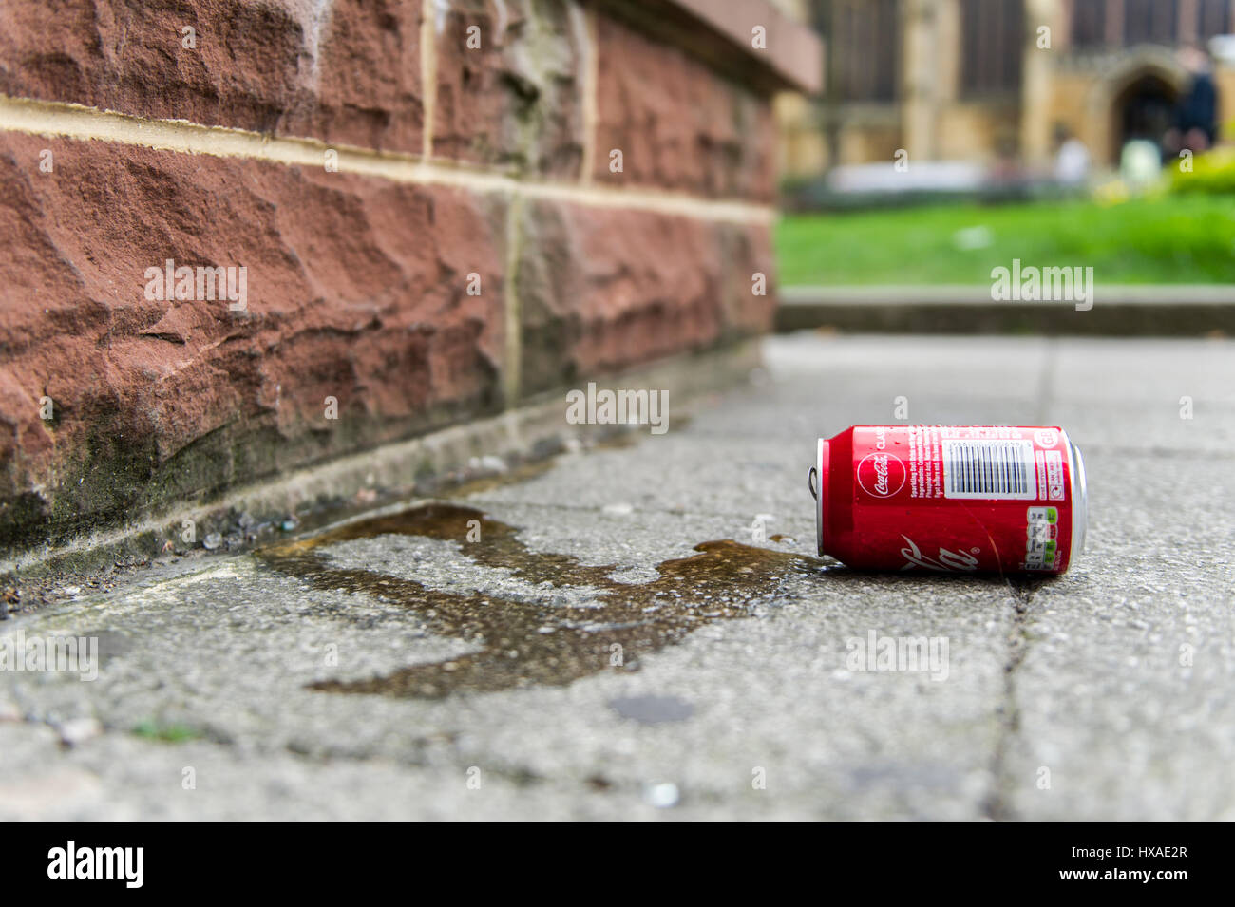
Prompt: How wide does the hand have to open to take the red coca-cola can seen at (950, 498) in cm? Leave out the unit.
Response: 6

Prompt: The barcode on can seen at (989, 469) length in cm? Leave out the unit.
Response: 4

Prompt: From end to end, how long is the red coca-cola can seen at (950, 498) in cm? Leave out the unit.
Response: 12

